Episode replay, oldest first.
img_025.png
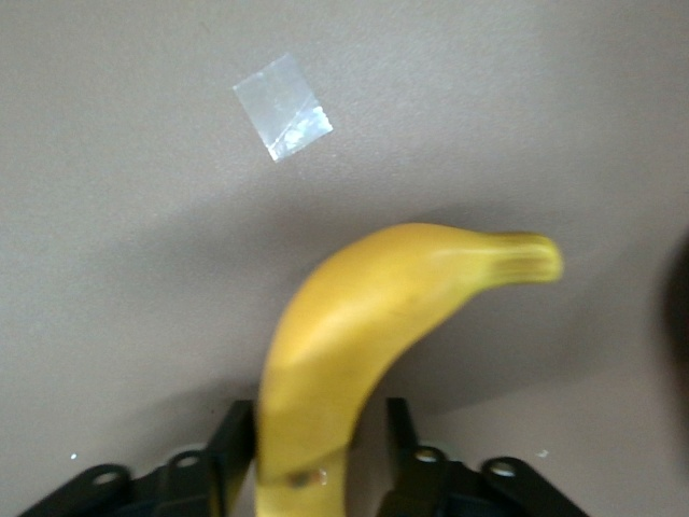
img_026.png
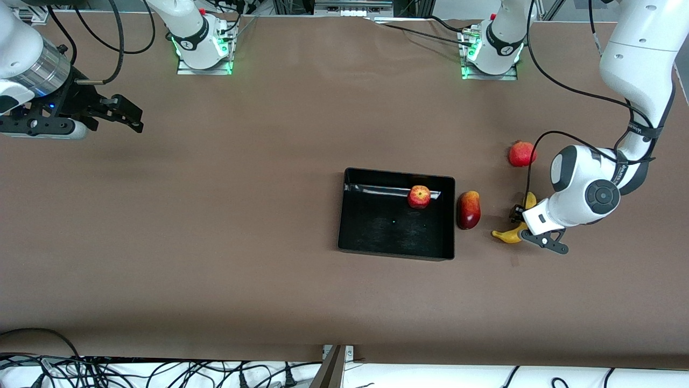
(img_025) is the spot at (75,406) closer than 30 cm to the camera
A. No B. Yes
B
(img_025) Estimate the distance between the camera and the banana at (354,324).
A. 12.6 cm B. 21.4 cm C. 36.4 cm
A
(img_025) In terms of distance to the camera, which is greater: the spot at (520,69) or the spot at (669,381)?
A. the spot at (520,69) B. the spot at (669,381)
B
